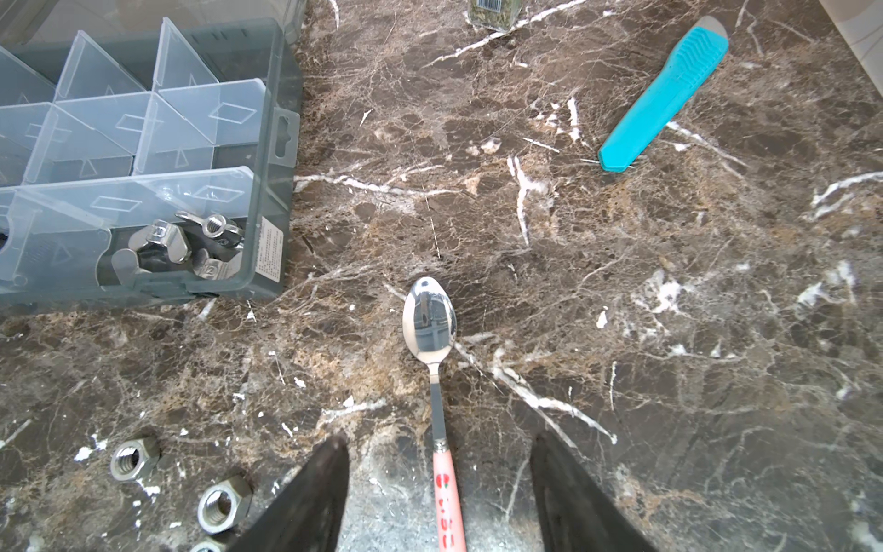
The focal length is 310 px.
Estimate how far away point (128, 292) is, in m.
0.183
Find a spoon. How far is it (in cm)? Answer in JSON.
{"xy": [427, 315], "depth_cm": 19.1}
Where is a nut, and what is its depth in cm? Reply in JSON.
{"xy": [225, 501], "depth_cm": 18.9}
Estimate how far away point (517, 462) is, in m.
0.186
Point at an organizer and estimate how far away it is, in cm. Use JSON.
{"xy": [148, 125], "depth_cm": 20.1}
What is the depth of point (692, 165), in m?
0.234
